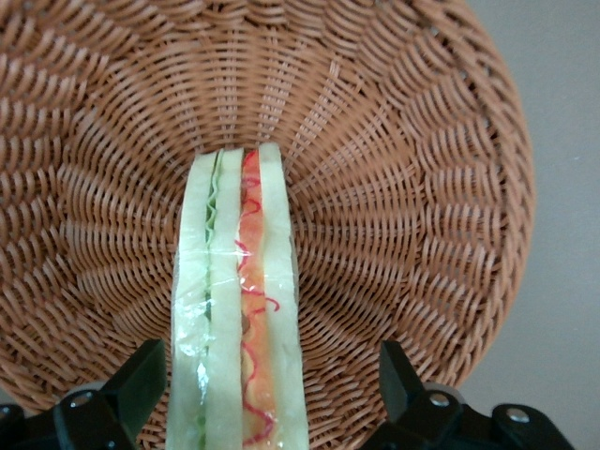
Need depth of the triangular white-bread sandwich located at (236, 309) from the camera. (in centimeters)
Roughly 14.0 cm

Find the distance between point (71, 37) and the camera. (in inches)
Roughly 6.7 in

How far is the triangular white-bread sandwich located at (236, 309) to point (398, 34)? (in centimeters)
Roughly 14.3 cm

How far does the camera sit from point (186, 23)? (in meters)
Roughly 0.185 m

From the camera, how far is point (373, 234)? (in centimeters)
Roughly 21.9 cm

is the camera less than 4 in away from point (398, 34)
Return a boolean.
False

